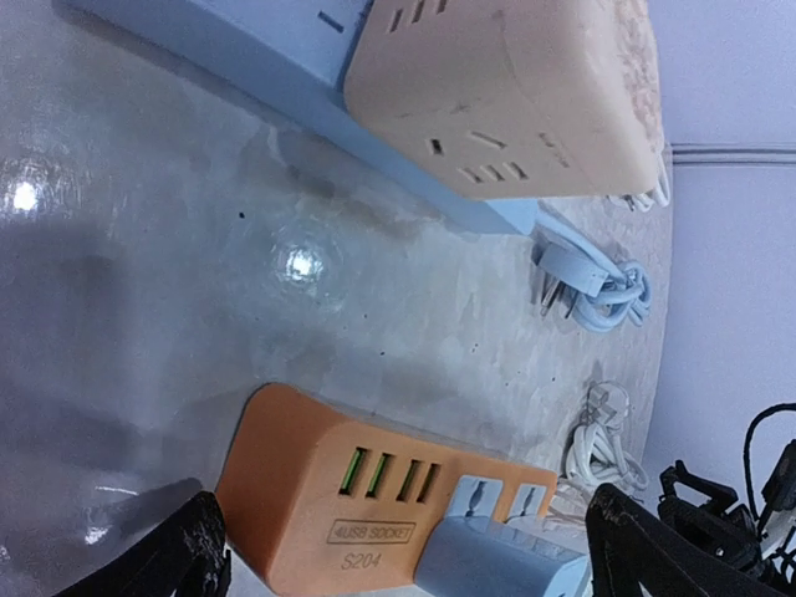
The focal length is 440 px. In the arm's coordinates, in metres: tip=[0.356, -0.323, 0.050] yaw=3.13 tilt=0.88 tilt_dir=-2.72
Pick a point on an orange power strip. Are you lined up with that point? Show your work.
Orange power strip: pixel (332, 498)
Where the gripper would land, going straight down: (367, 498)
Error right in the picture ≈ -0.010 m
Error up in the picture ≈ 0.005 m
Picture right, in the arm's axes = (cos(yaw), sin(yaw)) = (cos(3.13), sin(3.13)) = (-1.000, 0.012)
Picture up, in the arm's axes = (-sin(yaw), cos(yaw)) = (-0.012, -1.000)
Move = error right × picture right + error up × picture up = -0.010 × (-1.000, 0.012) + 0.005 × (-0.012, -1.000) = (0.010, -0.005) m
New position = tip + move = (0.356, -0.323) + (0.010, -0.005) = (0.366, -0.328) m
Length of the move = √(0.010² + (-0.005)²) = 0.011 m
Lined up (within 0.02 m)? 0.011 < 0.02, so yes
